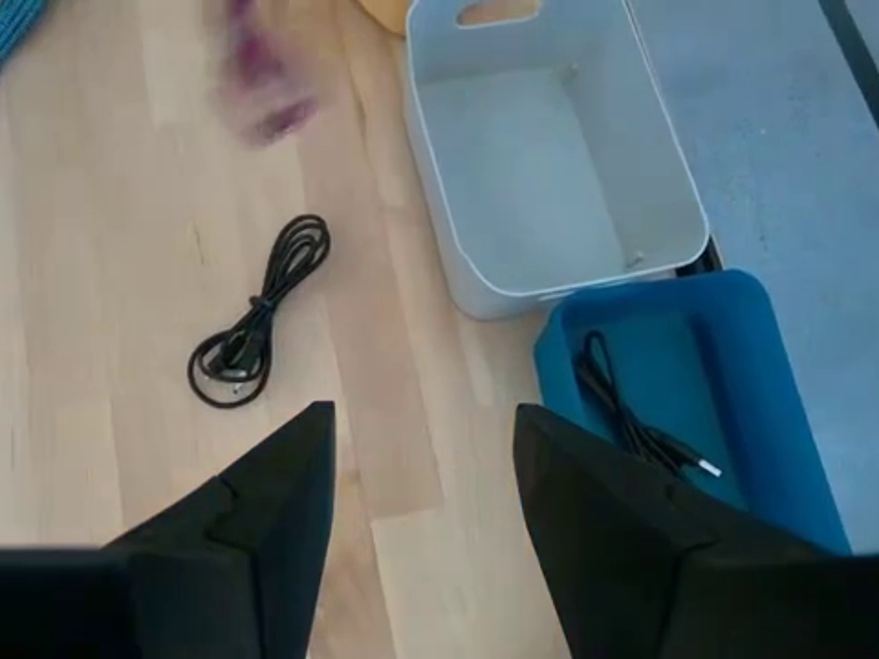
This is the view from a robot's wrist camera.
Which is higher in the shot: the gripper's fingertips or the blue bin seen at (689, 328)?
The blue bin seen at (689, 328) is higher in the shot.
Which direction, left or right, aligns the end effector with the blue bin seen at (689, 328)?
I'm going with right.
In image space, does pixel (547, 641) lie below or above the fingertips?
In the picture, pixel (547, 641) is below the fingertips.
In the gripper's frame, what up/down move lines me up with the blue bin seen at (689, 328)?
It's 8.4 cm down in the gripper's frame.
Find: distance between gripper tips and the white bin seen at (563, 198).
Close to 34.4 cm.
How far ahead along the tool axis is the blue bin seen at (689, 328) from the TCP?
Around 27.2 cm to go.
